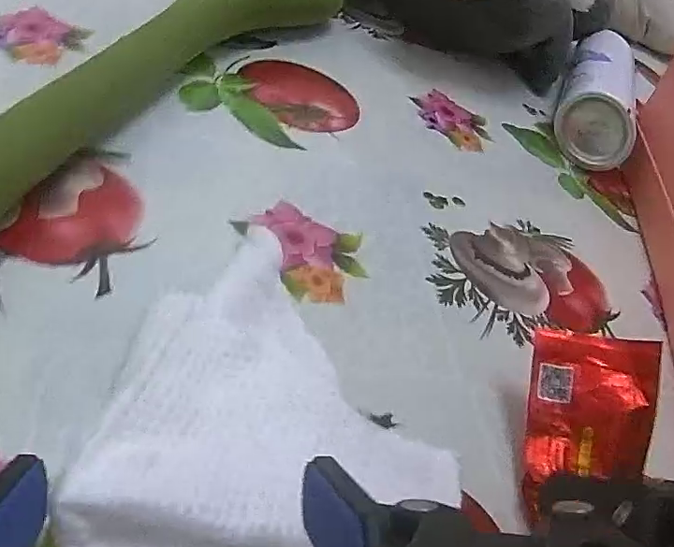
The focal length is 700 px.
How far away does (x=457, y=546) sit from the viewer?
92mm

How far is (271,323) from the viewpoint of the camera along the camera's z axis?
0.24 meters

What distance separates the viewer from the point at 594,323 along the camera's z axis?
0.35 meters

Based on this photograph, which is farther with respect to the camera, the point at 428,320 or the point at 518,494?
the point at 428,320

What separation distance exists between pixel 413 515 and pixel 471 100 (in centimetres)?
39.8

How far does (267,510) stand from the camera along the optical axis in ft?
0.61

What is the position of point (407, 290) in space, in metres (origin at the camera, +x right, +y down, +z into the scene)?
(0.031, 0.007, 0.301)

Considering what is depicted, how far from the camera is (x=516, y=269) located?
13.73 inches

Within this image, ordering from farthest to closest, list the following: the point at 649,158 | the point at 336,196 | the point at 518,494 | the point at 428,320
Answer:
the point at 649,158 > the point at 336,196 > the point at 428,320 > the point at 518,494

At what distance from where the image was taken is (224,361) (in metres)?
0.21

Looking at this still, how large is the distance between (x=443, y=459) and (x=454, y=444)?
1.3cm

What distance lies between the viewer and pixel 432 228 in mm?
340

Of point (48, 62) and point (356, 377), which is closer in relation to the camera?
point (356, 377)

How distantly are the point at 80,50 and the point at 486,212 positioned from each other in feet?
0.75

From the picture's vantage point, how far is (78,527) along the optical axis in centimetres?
16.3

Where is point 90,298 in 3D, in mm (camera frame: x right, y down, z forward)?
(-83, 8, 227)

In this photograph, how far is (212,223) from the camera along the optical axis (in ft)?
0.92

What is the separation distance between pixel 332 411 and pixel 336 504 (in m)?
0.11

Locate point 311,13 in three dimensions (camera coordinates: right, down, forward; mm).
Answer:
(-11, -162, 418)

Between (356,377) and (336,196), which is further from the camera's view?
(336,196)

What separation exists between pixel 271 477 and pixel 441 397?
0.09 m

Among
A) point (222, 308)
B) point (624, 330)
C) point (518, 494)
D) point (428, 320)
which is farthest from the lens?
point (624, 330)

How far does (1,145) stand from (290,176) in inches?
5.37
